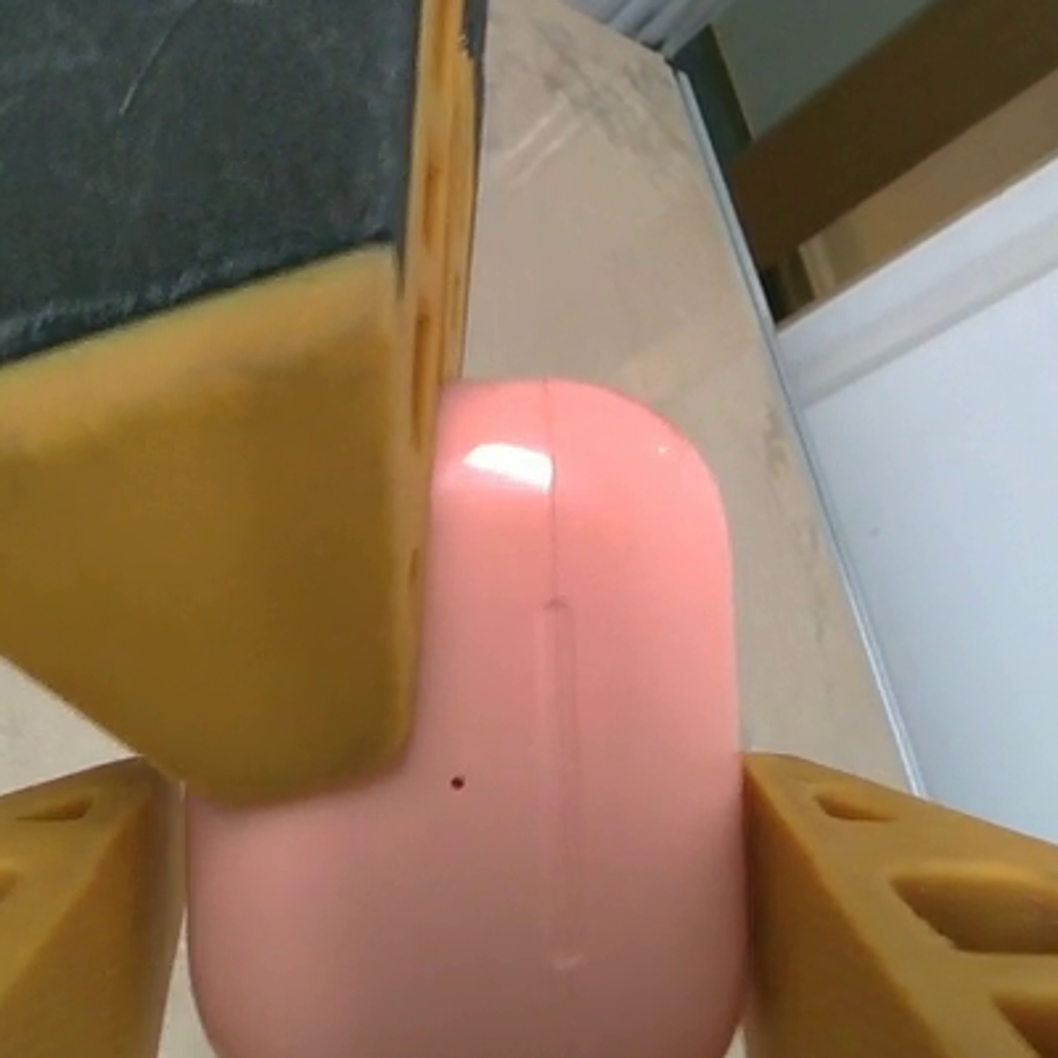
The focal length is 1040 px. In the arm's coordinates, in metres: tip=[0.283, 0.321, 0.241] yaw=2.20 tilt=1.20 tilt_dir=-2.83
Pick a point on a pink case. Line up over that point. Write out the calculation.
Pink case: pixel (522, 900)
Where the gripper would land: (469, 826)
Error right in the picture ≈ -0.006 m (as if seen from straight overhead; perspective puts the point's pixel right of the landing spot)
Error up in the picture ≈ -0.009 m
Picture right, in the arm's axes = (cos(yaw), sin(yaw)) = (cos(2.20), sin(2.20)) = (-0.589, 0.808)
Picture up, in the arm's axes = (-sin(yaw), cos(yaw)) = (-0.808, -0.589)
Move = error right × picture right + error up × picture up = -0.006 × (-0.589, 0.808) + (-0.009) × (-0.808, -0.589) = (0.011, 0.000) m
New position = tip + move = (0.283, 0.321) + (0.011, 0.000) = (0.294, 0.321) m
Distance to move = √(0.011² + 0.000²) = 0.011 m
Lined up already (within 0.02 m)? 0.011 < 0.02, so yes
